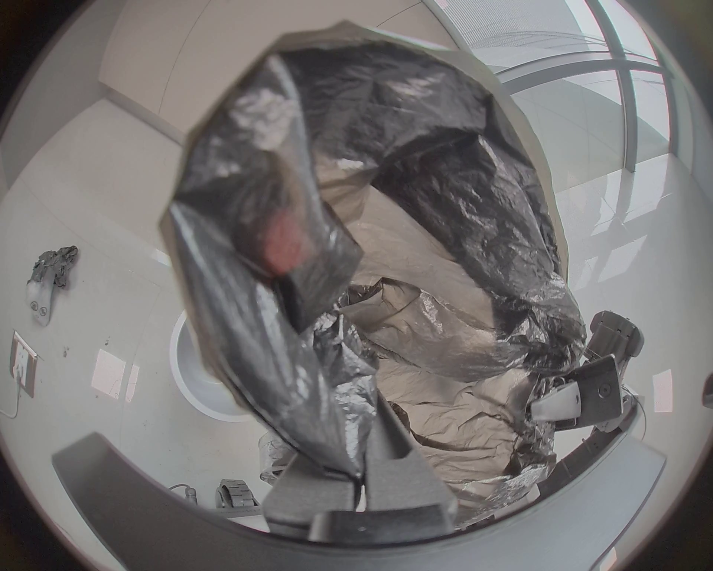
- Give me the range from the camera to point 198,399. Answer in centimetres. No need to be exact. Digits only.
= 21
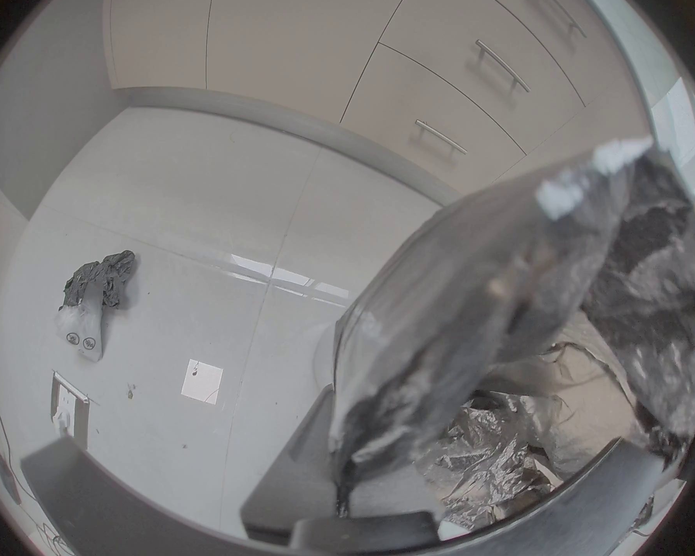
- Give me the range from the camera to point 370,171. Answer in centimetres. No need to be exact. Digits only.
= 58
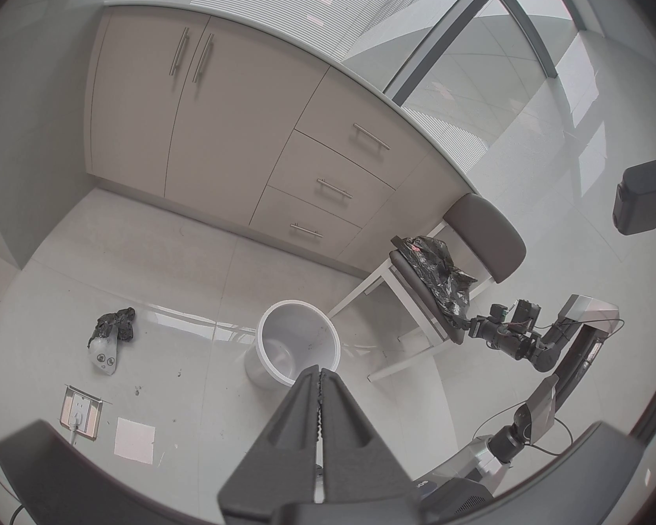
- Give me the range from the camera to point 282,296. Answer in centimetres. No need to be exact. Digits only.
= 84
